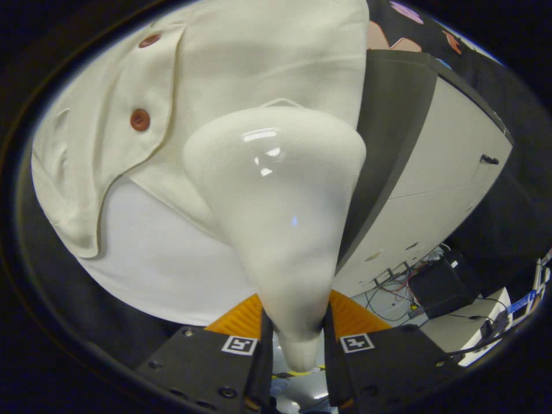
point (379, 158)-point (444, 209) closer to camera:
Point (379, 158)
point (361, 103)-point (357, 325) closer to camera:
Point (357, 325)
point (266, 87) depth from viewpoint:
8.4 centimetres
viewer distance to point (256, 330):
8.1 centimetres
